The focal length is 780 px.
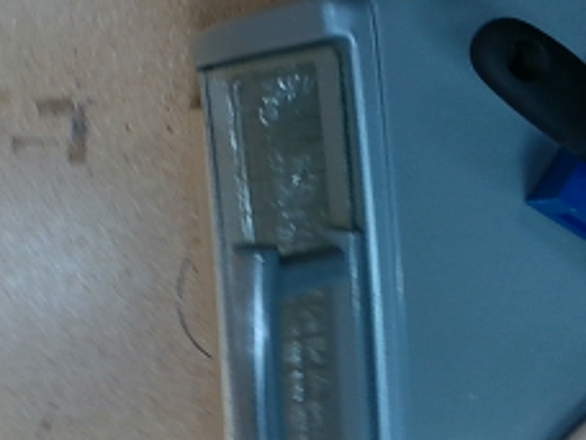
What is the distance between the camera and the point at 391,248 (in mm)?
310

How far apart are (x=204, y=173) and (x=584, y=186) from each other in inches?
11.99

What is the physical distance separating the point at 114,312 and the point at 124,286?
0.019 meters

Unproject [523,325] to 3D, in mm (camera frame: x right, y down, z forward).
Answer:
(94, 43, 328)

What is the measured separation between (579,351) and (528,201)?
0.231 feet

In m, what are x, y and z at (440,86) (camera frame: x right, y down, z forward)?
(0.057, -0.051, 0.303)

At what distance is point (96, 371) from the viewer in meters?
0.536

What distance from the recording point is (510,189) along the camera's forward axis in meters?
0.316

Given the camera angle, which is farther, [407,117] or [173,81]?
[173,81]

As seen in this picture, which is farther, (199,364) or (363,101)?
(199,364)

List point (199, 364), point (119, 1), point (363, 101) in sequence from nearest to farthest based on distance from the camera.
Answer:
point (363, 101), point (119, 1), point (199, 364)

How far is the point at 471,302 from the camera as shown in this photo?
1.051ft

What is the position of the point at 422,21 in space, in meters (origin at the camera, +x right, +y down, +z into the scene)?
(0.049, -0.075, 0.298)

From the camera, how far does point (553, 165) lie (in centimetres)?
30.9

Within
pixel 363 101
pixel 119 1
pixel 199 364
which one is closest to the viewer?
pixel 363 101

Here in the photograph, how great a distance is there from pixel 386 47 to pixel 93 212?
0.285 meters

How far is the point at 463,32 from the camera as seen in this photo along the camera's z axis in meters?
0.302

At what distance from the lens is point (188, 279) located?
0.543 m

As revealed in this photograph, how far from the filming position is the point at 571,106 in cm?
25.2

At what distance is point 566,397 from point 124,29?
343 mm

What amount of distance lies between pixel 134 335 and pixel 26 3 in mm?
228

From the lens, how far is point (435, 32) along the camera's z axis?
11.78 inches

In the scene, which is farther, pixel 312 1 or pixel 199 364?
pixel 199 364
